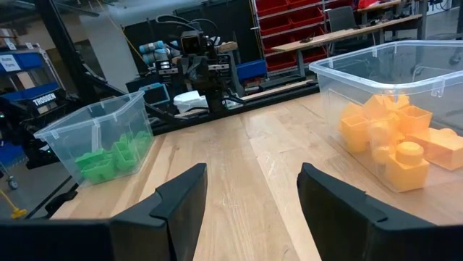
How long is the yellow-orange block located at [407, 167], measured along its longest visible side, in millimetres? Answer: 65 mm.
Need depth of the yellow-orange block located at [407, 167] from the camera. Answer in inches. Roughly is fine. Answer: 11 in.
